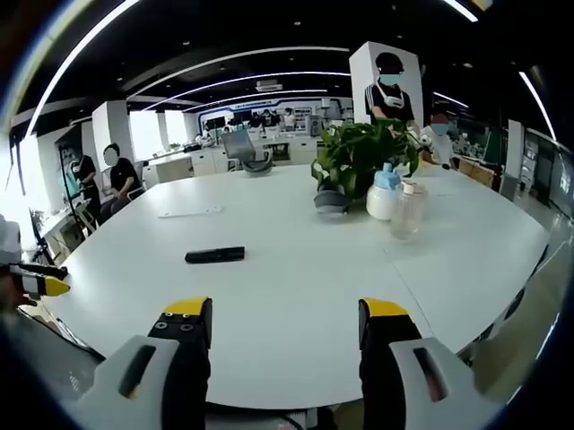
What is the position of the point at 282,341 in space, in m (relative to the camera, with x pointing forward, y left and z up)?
(0.233, 0.004, -0.186)

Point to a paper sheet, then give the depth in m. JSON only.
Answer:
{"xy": [188, 211], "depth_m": 0.683}

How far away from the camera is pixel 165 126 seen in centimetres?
471.3

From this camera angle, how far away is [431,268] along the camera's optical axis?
0.309 m

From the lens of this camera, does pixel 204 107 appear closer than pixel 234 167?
No

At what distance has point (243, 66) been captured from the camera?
339.3cm

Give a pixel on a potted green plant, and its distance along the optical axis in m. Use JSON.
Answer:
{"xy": [359, 157], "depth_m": 0.493}

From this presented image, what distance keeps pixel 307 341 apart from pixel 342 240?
0.887ft

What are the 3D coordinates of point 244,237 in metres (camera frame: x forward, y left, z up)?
(0.494, 0.109, -0.061)

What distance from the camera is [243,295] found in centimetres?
32.0

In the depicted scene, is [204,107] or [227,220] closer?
[227,220]

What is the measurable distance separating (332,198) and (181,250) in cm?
44.5

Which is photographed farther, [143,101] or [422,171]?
[143,101]

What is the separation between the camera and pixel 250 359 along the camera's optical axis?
0.207 meters

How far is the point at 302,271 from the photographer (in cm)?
36.7

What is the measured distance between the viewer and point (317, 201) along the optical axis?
1.816ft

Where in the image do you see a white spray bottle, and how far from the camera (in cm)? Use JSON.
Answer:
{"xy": [384, 193], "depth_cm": 45.6}

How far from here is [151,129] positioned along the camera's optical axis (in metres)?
4.245

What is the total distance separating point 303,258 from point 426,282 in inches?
10.72

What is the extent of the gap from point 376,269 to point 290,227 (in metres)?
0.256

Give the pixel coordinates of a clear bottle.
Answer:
(406, 210)
